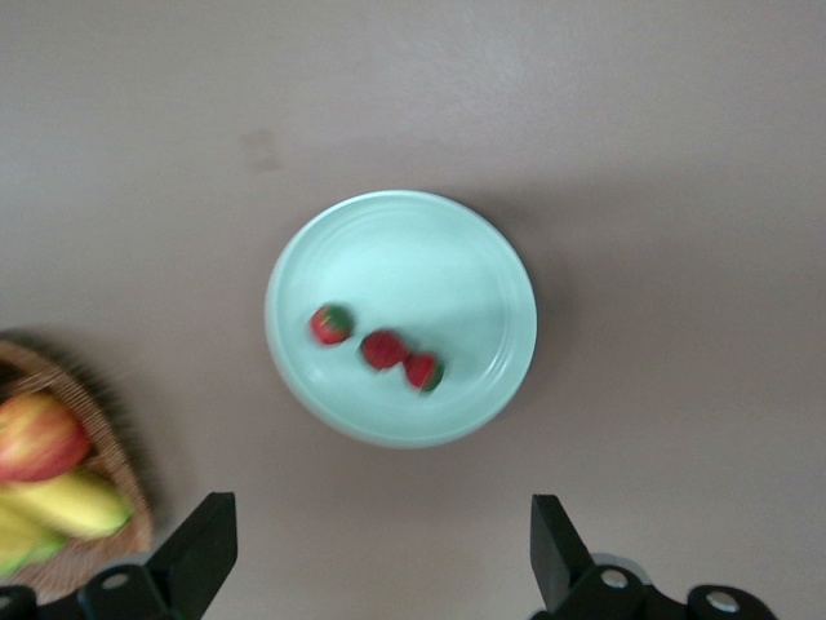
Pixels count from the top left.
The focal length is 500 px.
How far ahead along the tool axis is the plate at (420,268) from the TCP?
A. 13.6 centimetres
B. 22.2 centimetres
B. 22.2 centimetres

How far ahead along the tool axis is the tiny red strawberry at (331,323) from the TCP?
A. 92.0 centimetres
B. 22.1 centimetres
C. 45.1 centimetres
B. 22.1 centimetres

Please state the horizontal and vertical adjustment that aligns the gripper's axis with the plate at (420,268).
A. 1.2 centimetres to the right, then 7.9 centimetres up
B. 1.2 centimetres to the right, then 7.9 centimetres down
A. 1.2 centimetres to the right, then 7.9 centimetres up

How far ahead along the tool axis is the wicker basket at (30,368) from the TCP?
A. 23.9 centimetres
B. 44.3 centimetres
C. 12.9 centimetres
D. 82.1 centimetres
A. 23.9 centimetres

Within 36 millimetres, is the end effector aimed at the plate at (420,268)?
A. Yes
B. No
B. No

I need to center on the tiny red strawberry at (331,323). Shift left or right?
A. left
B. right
A. left

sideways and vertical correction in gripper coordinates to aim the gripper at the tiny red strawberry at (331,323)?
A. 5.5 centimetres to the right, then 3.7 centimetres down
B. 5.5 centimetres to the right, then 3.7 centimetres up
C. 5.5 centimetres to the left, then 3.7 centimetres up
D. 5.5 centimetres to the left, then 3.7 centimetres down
C. 5.5 centimetres to the left, then 3.7 centimetres up

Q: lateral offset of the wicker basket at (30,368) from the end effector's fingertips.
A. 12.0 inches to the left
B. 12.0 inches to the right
A. 12.0 inches to the left

